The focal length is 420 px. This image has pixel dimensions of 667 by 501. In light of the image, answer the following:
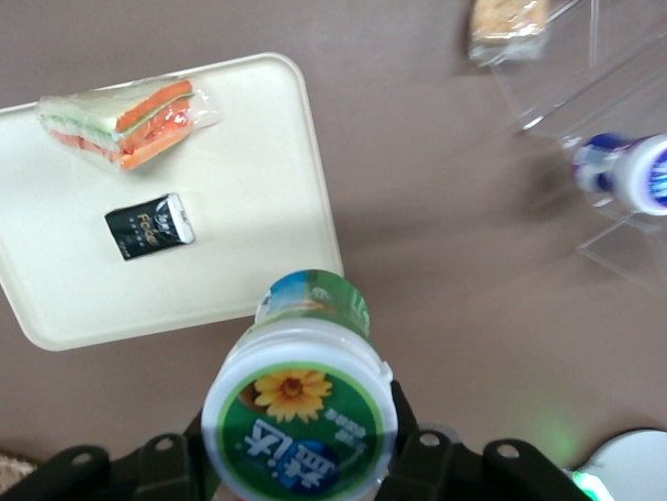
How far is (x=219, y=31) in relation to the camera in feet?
1.353

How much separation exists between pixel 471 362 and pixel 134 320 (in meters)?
0.411

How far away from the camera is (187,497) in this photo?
81 millimetres

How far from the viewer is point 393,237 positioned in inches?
18.66

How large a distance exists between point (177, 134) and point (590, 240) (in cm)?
46.1

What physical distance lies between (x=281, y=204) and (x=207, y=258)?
105mm

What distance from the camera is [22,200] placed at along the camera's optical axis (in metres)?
0.459

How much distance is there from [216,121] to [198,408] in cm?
35.3

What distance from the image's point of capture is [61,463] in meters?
0.098

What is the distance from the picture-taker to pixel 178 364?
1.705ft

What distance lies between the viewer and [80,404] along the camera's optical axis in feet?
1.764

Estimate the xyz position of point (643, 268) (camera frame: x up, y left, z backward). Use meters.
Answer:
(-0.021, -0.362, -0.484)

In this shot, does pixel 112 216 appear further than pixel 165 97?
Yes

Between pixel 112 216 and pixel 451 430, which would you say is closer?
pixel 112 216

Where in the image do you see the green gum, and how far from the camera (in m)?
(301, 422), 0.113 m

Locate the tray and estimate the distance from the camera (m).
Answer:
[247, 241], 0.473 m

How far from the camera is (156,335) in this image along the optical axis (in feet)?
1.668

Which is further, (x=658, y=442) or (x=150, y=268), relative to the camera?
(x=658, y=442)

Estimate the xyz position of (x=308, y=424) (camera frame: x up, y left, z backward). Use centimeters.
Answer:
(-4.7, 0.7, -11.3)
